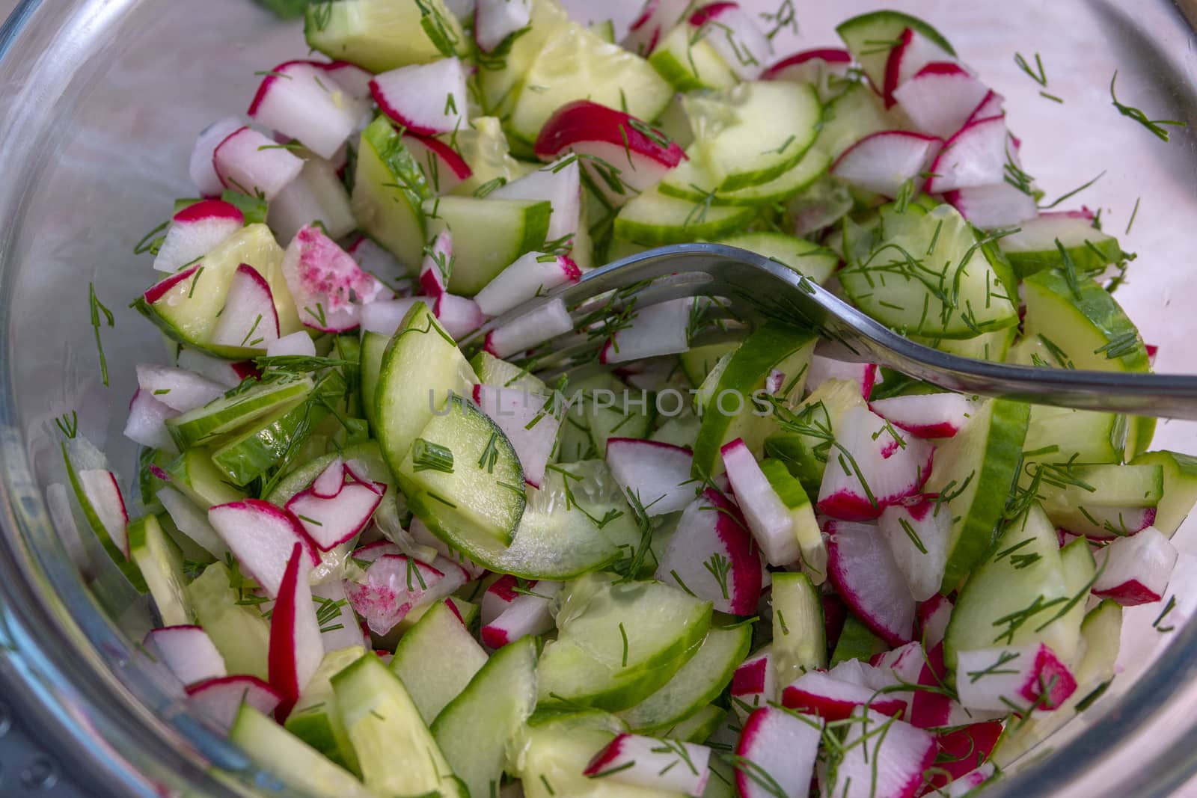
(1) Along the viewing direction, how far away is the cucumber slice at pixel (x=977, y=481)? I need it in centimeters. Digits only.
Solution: 24.5
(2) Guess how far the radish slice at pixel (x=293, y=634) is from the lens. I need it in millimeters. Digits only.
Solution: 229
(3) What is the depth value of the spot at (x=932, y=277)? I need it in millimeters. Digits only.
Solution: 277
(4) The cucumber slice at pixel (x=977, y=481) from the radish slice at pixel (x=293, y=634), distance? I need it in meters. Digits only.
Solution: 0.127
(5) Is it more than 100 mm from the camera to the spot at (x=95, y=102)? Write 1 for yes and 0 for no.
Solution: 1
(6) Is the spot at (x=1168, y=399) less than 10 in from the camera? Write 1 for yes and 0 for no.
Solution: 1
